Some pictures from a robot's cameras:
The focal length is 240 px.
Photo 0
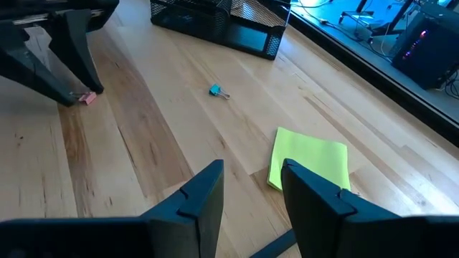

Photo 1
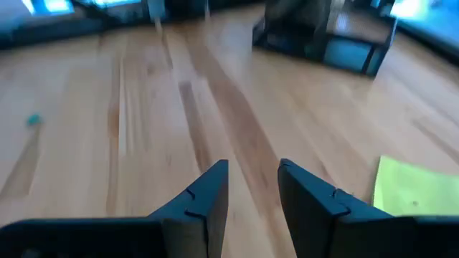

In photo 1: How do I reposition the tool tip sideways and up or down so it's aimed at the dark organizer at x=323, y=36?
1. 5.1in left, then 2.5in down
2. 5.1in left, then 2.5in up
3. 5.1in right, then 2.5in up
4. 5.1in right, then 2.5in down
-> 3
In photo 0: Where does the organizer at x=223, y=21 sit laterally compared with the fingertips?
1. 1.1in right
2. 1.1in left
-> 2
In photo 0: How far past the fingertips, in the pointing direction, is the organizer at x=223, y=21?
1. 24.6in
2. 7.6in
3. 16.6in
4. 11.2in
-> 4
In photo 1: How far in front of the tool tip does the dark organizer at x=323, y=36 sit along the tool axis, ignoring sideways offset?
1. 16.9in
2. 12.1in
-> 2
